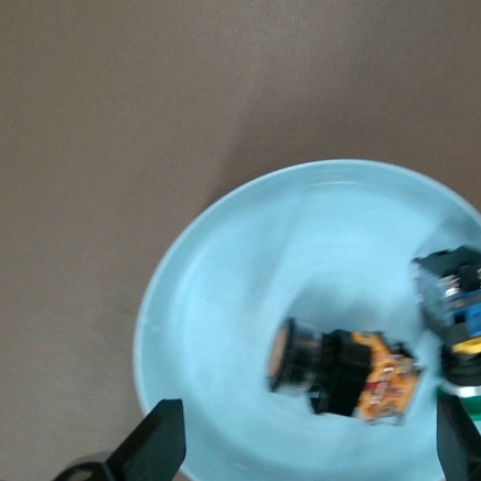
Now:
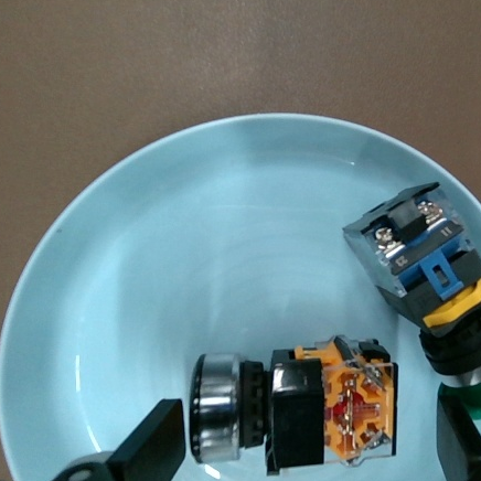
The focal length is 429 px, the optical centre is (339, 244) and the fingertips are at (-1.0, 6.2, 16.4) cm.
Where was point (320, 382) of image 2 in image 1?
[368, 363]
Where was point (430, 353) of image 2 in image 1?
[445, 366]
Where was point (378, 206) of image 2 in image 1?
[445, 252]
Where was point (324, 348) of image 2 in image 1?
[373, 338]
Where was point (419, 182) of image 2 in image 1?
[479, 244]
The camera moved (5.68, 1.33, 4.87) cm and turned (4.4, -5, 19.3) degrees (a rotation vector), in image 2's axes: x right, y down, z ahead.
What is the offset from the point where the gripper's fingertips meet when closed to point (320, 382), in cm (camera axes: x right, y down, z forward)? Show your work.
Match in image 1: (368, 363)
Lens distortion: small
Corrected for the turn = (368, 363) rotated by (-4.4, 5, -19.3) degrees = (451, 377)
Shift in x = 451 − 320 = 131 px
Pixels from centre = 451 − 339 = 112 px
Depth = (focal length × move right − pixels from centre × move ahead) ÷ shift = (429 × 5.68 − 112 × 4.87) ÷ 131 = (2436.72 − 545.44) ÷ 131 = 1891.28 ÷ 131 = 14.4 cm
Right of the camera = (x − centre x) × depth ÷ focal length = (320 − 339) × 14.4 ÷ 429 = -0.6 cm
Down from the camera = (y − centre y) × depth ÷ focal length = (382 − 244) × 14.4 ÷ 429 = 4.6 cm
From the fingertips = (right, down, depth) − fingertips = (-0.6, 4.6, 14.4) − (-1.0, 6.2, 16.4) = (0.4, -1.6, -2.0) cm
Between the fingers? maybe
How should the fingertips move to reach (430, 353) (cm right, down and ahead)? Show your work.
Match in image 1: (445, 366)
Lens distortion: small
Corrected for the turn = (445, 366) rotated by (-4.4, 5, -19.3) degrees = (530, 355)
Shift in x = 530 − 430 = 100 px
Pixels from centre = 530 − 339 = 191 px
Depth = (focal length × move right − pixels from centre × move ahead) ÷ shift = (429 × 5.68 − 191 × 4.87) ÷ 100 = (2436.72 − 930.17) ÷ 100 = 1506.55 ÷ 100 = 15.1 cm
Right of the camera = (x − centre x) × depth ÷ focal length = (430 − 339) × 15.1 ÷ 429 = 3.2 cm
Down from the camera = (y − centre y) × depth ÷ focal length = (353 − 244) × 15.1 ÷ 429 = 3.8 cm
From the fingertips = (right, down, depth) − fingertips = (3.2, 3.8, 15.1) − (-1.0, 6.2, 16.4) = (4.2, -2.4, -1.3) cm
Between the fingers? no
